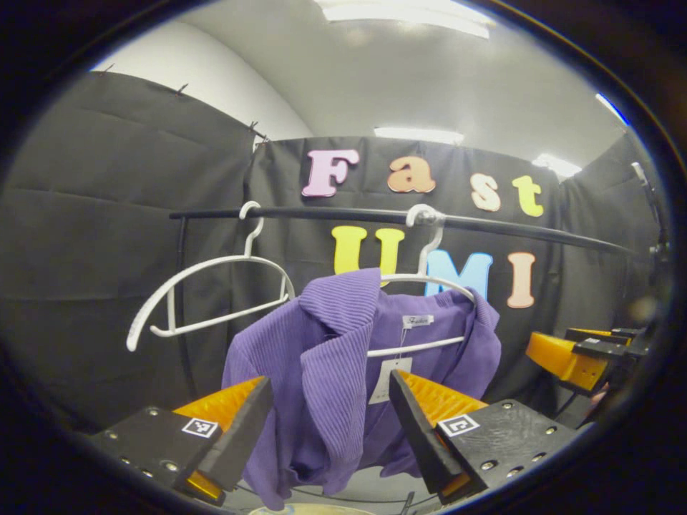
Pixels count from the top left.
The distance from the camera to the point at (139, 169) is 59.3 centimetres.
The camera depth at the rail near (368, 214) is 30.2 centimetres.
The purple cardigan near (331, 365) is at a depth of 16.3 centimetres.
Measured from the camera, the point at (337, 251) is 110.0 centimetres away.
